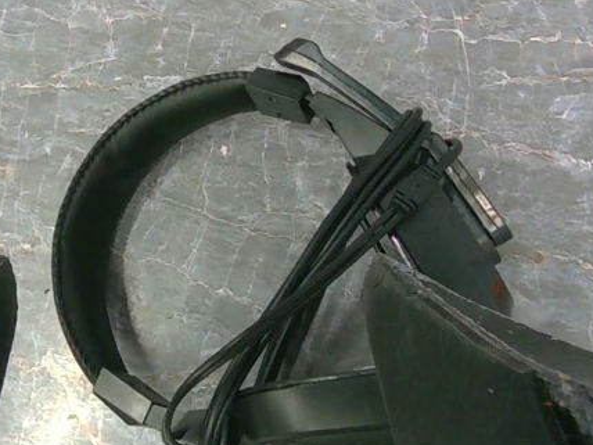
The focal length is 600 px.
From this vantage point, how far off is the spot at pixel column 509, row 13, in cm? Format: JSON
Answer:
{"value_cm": 31.0}
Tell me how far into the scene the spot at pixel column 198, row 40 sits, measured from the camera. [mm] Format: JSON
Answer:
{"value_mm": 308}
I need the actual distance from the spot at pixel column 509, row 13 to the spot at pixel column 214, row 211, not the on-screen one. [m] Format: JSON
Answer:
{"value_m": 0.174}
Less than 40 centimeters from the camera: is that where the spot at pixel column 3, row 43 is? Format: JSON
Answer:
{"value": true}
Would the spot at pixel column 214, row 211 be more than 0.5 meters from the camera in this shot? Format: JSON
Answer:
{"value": false}
